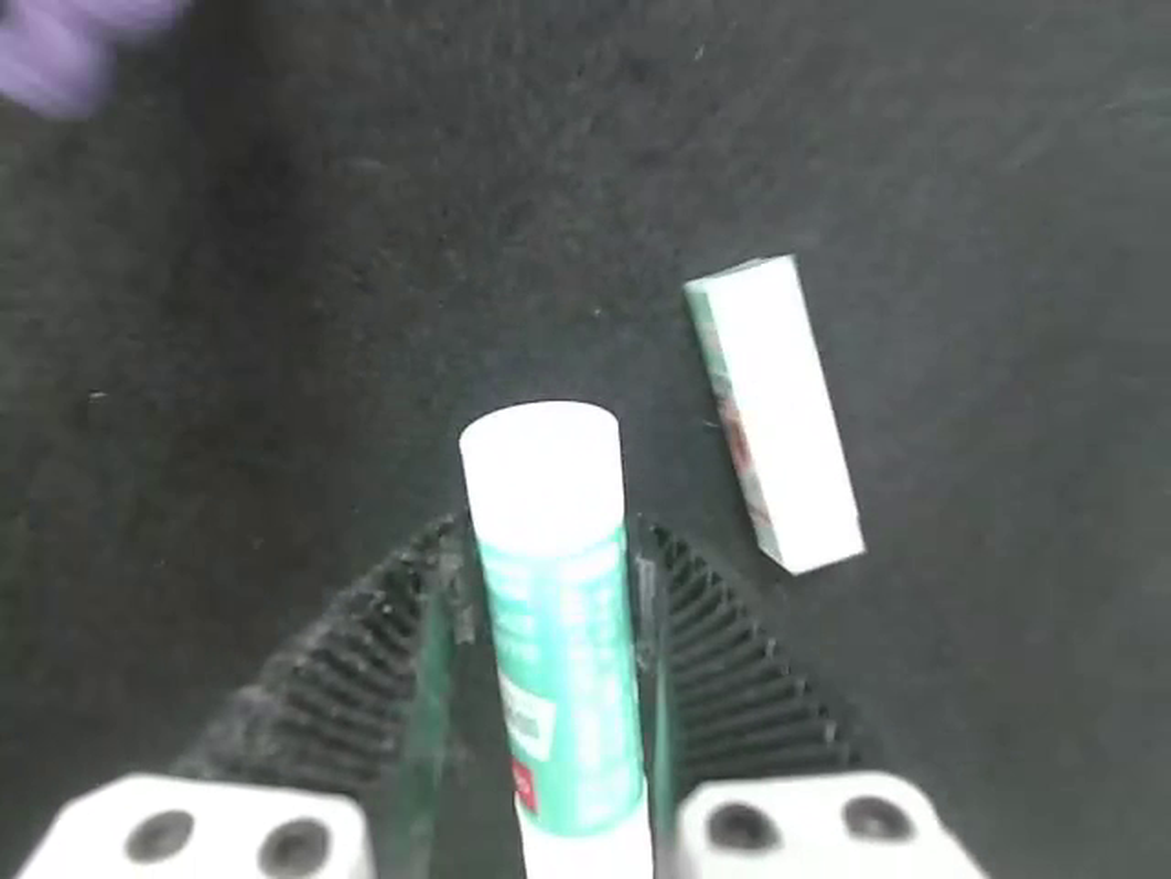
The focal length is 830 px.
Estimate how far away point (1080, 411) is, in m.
0.195
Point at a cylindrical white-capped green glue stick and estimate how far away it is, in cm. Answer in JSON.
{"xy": [558, 632], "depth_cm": 12.4}
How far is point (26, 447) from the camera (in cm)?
17.3
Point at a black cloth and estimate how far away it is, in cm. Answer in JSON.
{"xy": [277, 275], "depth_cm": 17.0}
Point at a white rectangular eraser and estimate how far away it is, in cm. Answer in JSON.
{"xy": [773, 412], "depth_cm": 18.1}
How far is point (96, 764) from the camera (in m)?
0.190
